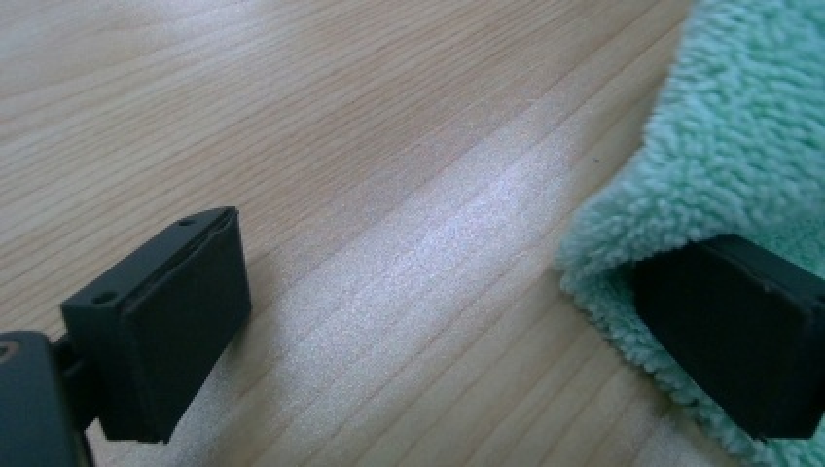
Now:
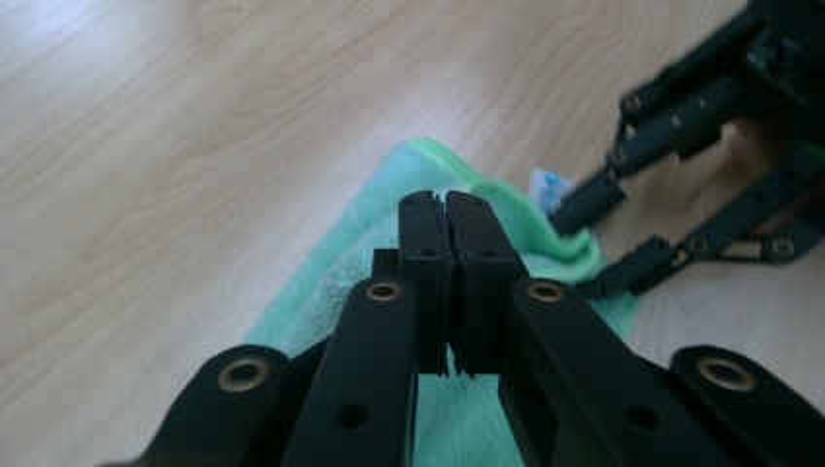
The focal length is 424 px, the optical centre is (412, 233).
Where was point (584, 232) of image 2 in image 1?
moved
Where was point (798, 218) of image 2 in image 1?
moved
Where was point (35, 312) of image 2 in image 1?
[125, 30]
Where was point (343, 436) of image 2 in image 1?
on the gripper
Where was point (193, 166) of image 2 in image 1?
out of view
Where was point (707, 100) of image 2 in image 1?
moved
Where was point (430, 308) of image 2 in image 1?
moved
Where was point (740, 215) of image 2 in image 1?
moved
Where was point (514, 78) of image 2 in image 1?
out of view
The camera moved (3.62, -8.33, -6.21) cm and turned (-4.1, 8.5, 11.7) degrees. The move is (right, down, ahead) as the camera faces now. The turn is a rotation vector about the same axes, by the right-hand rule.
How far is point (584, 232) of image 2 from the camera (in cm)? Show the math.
Same point in image 1: it moved, so can't triangulate
Depth by eye: about 18.2 cm
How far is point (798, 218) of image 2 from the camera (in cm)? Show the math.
Same point in image 1: it moved, so can't triangulate
Depth by eye: about 14.0 cm
